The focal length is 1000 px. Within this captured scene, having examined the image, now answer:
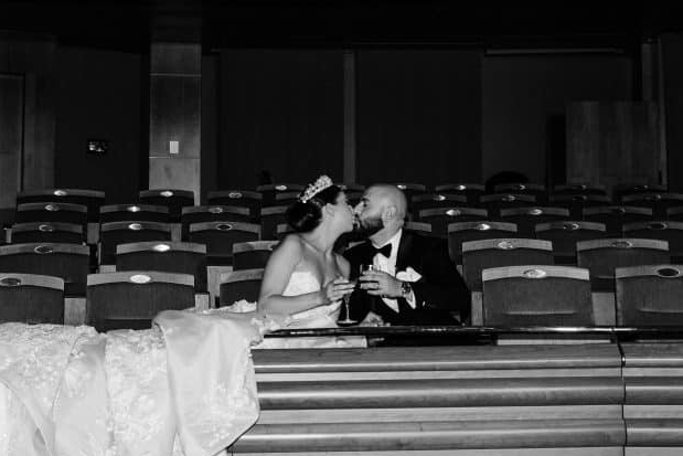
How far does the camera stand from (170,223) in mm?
7744

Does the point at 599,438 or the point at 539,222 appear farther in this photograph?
the point at 539,222

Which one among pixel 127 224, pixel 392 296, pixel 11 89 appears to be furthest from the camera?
pixel 11 89

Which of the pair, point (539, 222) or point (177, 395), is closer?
point (177, 395)

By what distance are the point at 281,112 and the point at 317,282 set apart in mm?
9429

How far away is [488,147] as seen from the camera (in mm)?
14006

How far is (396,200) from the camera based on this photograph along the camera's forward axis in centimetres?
457

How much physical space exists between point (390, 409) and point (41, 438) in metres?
0.93

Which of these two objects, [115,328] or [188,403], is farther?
[115,328]

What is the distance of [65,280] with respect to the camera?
17.6 feet

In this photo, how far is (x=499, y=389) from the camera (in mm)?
2750

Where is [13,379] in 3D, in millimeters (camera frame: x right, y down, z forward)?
(-847, 391, 2525)

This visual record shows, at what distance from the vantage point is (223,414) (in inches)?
102

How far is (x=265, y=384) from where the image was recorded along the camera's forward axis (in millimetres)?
2704

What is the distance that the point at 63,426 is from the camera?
254 centimetres

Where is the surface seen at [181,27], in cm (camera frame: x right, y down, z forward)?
(-188, -235, 1163)

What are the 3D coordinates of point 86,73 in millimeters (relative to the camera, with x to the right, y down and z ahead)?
(-3234, -1963, 12512)

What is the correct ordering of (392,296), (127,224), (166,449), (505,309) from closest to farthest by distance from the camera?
1. (166,449)
2. (392,296)
3. (505,309)
4. (127,224)

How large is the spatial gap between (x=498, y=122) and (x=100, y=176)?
5482mm

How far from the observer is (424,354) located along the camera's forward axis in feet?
9.07

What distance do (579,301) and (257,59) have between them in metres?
9.58

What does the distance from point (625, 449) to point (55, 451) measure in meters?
1.53

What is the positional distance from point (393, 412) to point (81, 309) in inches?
127
